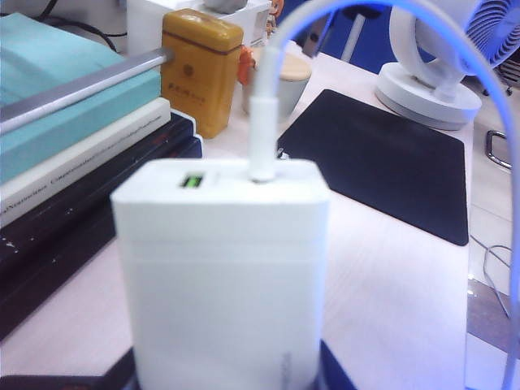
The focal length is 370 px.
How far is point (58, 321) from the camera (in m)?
0.26
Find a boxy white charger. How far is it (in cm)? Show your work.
Position in the image: (223, 249)
Edge pixels: (124, 274), (323, 274)
Apparent span = 323 − 124 = 199 px
Physical span ≈ 4.1 cm
Distance = focal length × physical span / apparent span = 370 × 4.1 / 199 = 7.6 cm
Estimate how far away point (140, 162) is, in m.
0.35
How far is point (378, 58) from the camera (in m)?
2.27
